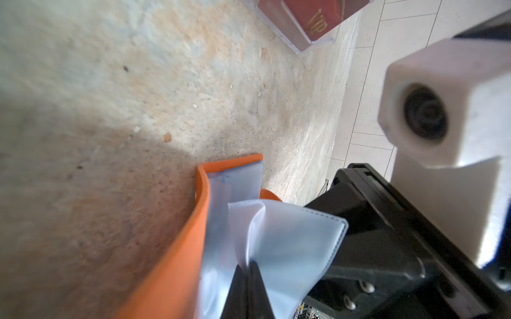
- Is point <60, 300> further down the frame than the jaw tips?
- Yes.
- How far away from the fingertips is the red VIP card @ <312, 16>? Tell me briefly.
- Approximately 6.3 in.
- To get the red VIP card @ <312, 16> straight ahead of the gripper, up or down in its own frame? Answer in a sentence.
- It's up in the gripper's frame.
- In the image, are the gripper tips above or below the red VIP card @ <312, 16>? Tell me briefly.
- In the image, the gripper tips are below the red VIP card @ <312, 16>.
